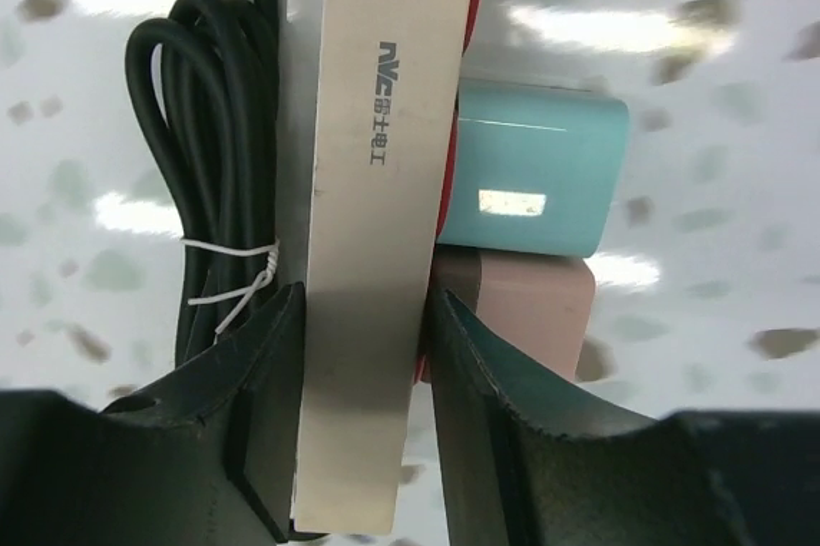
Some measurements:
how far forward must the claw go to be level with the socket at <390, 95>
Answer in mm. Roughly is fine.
16 millimetres
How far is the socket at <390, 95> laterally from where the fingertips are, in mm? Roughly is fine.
5 millimetres right
